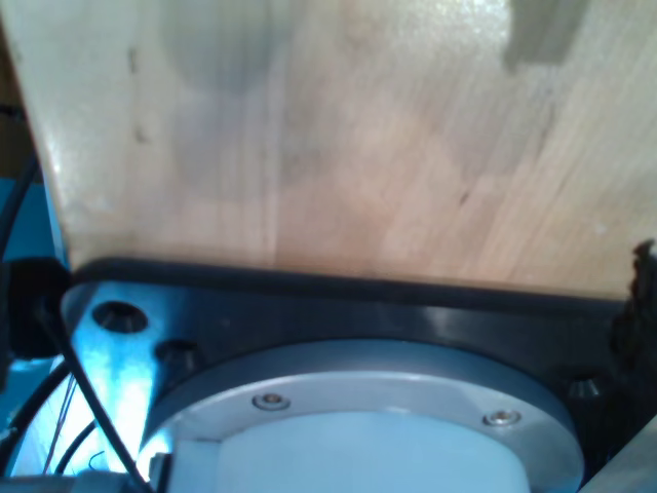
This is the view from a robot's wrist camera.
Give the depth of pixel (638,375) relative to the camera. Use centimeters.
Approx. 12.8 centimeters

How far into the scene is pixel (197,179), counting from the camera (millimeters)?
Approx. 114 millimeters

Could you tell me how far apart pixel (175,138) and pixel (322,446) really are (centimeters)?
Approx. 7.2 centimeters

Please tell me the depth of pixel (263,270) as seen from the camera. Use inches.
Approx. 5.2 inches

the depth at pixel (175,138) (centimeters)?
Approx. 10.8 centimeters

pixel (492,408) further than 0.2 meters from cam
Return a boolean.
False

